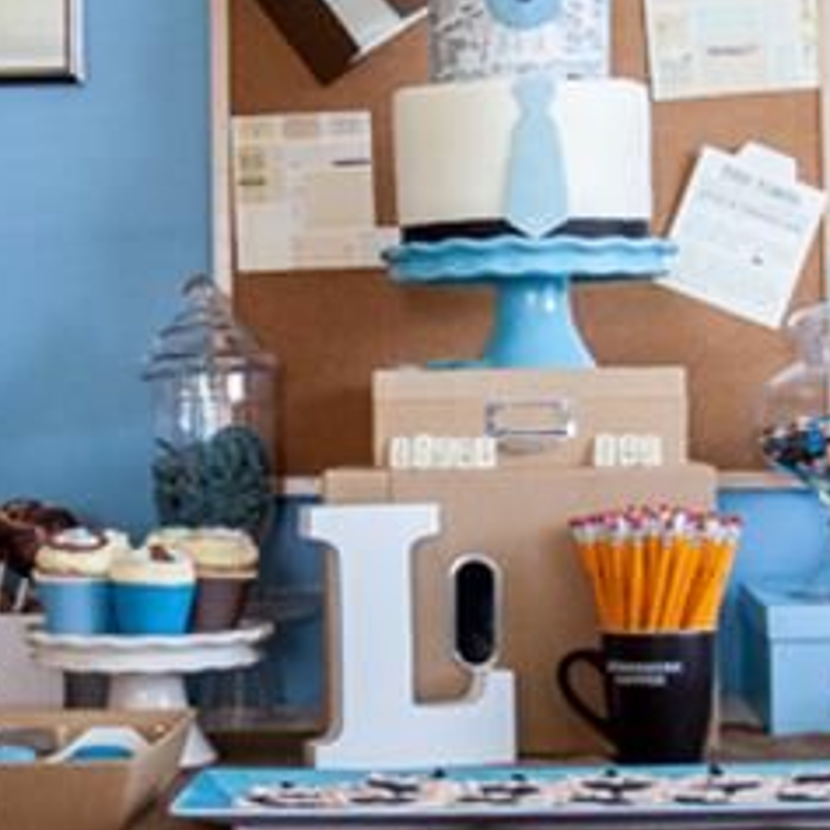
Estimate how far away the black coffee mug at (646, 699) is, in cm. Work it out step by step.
Edge pixels: (557, 682), (717, 682)
Physical size ≈ 11.0 cm
Size in the image = 717 − 557 = 160 px
Focal length ≈ 2400 px
Distance from the camera = focal length × physical size / size in the image = 2400 × 11.0 / 160 = 165.0 cm
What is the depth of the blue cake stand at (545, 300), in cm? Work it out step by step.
Edge pixels: (386, 270), (668, 274)
Physical size ≈ 22.2 cm
Size in the image = √((668 − 386)² + (274 − 270)²) = 282 px
Distance from the camera = focal length × physical size / size in the image = 2400 × 22.2 / 282 = 188.9 cm
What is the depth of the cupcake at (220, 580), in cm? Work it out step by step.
Edge pixels: (214, 528), (214, 633)
Physical size ≈ 8.1 cm
Size in the image = 633 − 528 = 105 px
Distance from the camera = focal length × physical size / size in the image = 2400 × 8.1 / 105 = 185.1 cm
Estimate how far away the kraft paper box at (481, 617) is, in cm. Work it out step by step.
Edge pixels: (308, 507), (704, 507)
Physical size ≈ 28.9 cm
Size in the image = 704 − 308 = 396 px
Distance from the camera = focal length × physical size / size in the image = 2400 × 28.9 / 396 = 175.2 cm
